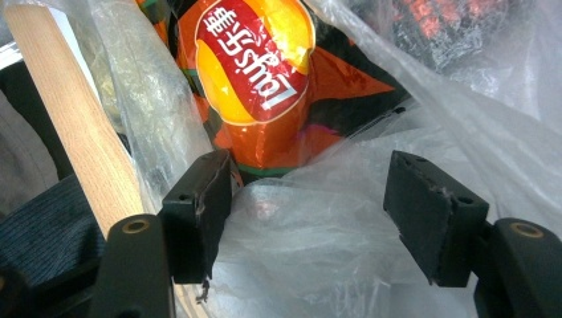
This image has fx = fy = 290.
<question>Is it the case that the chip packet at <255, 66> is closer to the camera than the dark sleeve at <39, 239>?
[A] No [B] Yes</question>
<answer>[B] Yes</answer>
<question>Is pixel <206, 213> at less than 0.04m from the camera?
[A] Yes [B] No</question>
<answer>[B] No</answer>
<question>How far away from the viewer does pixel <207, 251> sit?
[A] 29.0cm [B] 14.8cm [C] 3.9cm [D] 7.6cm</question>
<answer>[D] 7.6cm</answer>
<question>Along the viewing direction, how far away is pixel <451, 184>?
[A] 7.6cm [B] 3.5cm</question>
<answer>[A] 7.6cm</answer>
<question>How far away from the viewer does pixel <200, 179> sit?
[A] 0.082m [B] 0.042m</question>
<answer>[A] 0.082m</answer>
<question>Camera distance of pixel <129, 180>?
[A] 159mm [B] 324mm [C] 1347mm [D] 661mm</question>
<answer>[A] 159mm</answer>
